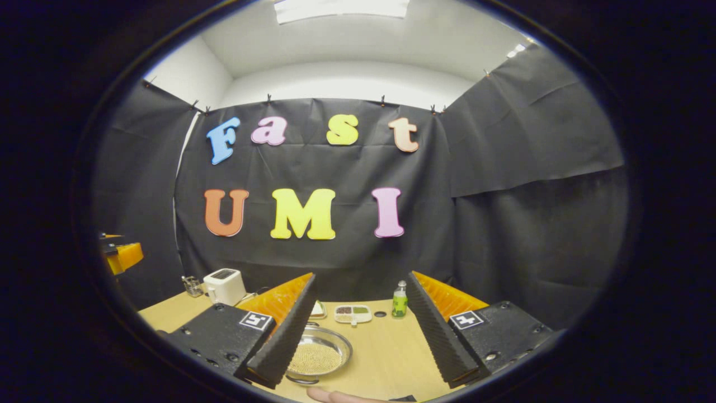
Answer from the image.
The camera is separated from point (472,90) by 28.1 inches.
In this image, the depth of point (371,206) is roughly 39.6 inches.
From the viewpoint of this photo, point (271,239) is 36.1 inches away.
